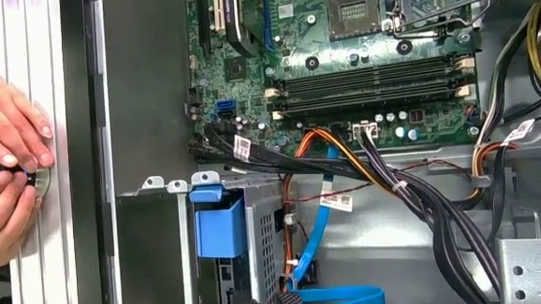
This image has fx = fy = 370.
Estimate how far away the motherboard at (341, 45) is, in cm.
32.3
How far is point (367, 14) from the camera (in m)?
0.310
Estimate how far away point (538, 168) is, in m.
0.192
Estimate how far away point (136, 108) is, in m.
0.260
